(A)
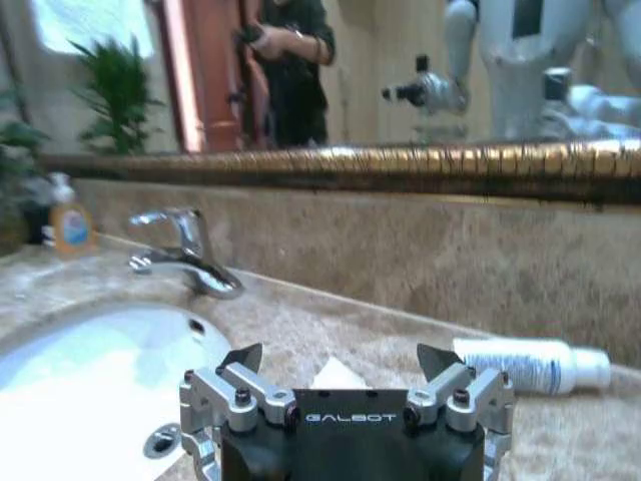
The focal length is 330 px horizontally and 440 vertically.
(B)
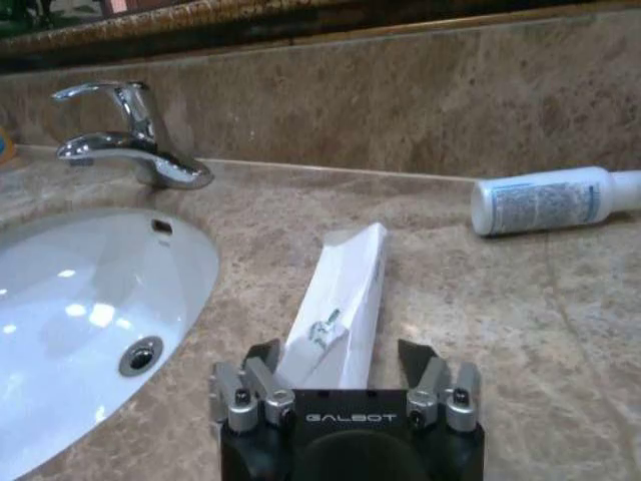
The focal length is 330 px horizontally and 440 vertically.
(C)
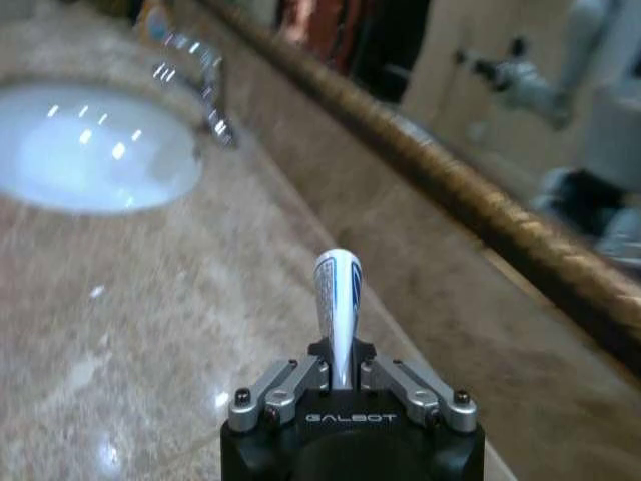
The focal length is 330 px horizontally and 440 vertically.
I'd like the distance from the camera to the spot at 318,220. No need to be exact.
About 21 inches.
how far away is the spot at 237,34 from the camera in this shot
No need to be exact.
About 29 inches.
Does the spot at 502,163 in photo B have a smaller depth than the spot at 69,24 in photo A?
Yes.
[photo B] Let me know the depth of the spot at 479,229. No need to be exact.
About 12 inches.
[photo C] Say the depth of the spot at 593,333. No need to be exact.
About 10 inches.
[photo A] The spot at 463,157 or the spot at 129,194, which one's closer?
The spot at 463,157.
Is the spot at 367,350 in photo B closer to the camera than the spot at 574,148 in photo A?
Yes.
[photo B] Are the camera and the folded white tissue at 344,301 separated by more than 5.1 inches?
Yes.
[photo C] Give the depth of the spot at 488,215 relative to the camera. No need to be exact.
About 12 inches.
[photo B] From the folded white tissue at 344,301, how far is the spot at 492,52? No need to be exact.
About 10 inches.
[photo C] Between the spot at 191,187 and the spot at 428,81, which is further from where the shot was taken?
The spot at 428,81.
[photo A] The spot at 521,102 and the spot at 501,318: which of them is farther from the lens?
The spot at 521,102.
